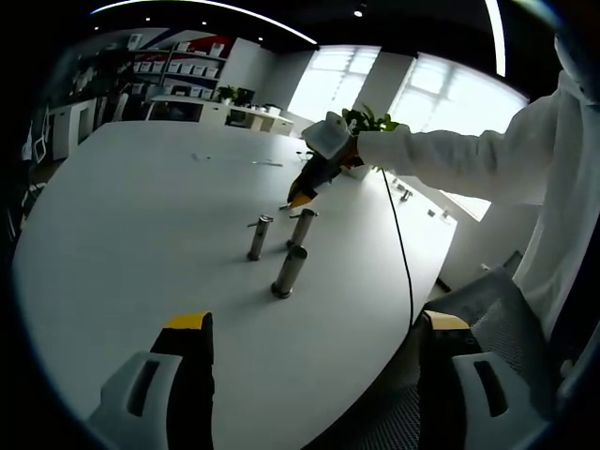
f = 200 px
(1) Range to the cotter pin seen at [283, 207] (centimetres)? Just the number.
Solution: 39.6
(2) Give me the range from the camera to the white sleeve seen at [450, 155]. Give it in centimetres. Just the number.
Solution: 24.5
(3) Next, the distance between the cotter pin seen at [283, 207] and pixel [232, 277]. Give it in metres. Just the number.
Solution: 0.210
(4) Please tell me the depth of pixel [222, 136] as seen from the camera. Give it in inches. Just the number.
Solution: 27.8
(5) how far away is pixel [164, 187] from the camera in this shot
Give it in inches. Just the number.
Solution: 11.3
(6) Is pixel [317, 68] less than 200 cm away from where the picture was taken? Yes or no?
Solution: No.
